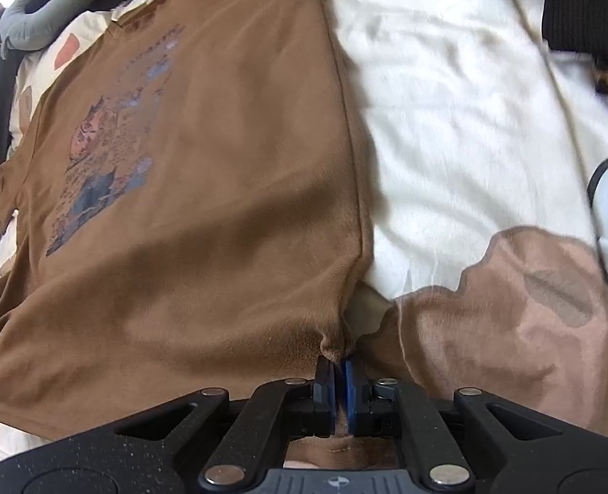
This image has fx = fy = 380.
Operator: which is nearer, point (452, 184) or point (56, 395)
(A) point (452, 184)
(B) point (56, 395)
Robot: (A) point (452, 184)
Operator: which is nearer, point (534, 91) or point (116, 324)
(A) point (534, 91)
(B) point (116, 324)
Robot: (A) point (534, 91)
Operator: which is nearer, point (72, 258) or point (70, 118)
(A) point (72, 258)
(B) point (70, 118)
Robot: (A) point (72, 258)
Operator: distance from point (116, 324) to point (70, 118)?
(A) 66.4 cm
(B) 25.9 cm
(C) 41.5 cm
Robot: (C) 41.5 cm
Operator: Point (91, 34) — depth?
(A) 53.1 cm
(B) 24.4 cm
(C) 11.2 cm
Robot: (A) 53.1 cm
